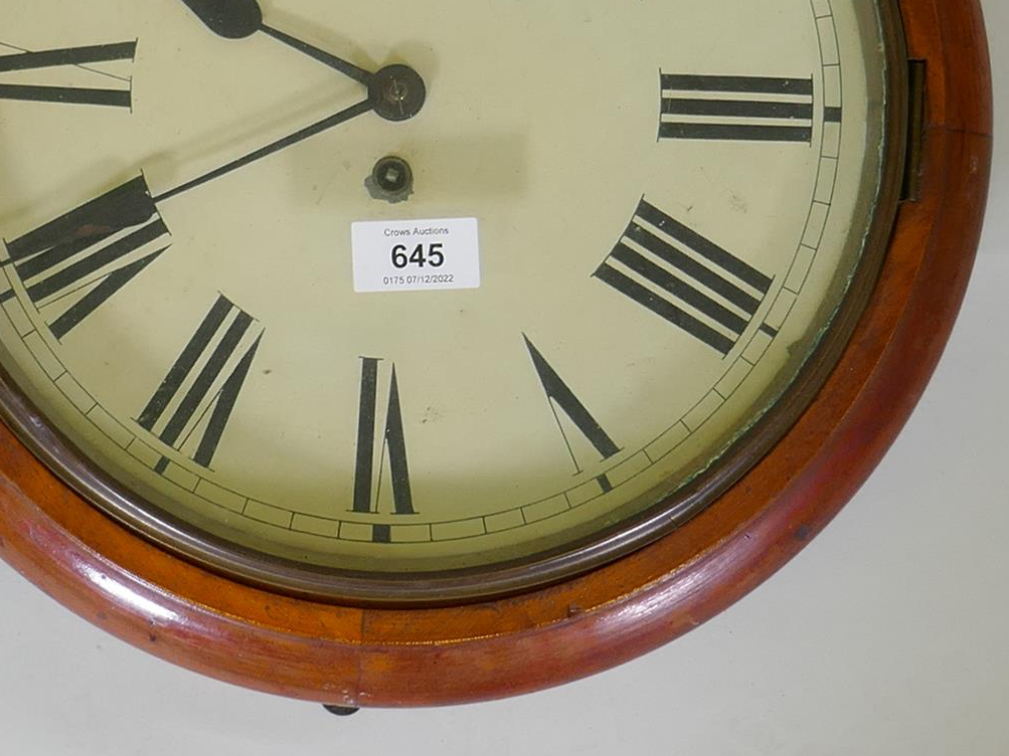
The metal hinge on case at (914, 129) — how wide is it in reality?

0.7 centimeters

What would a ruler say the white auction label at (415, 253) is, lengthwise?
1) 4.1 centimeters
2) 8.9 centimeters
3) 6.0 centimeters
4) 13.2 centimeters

1)

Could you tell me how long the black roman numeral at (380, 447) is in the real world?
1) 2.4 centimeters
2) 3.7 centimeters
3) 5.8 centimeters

3)

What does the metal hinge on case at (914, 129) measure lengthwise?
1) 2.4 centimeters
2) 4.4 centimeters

2)

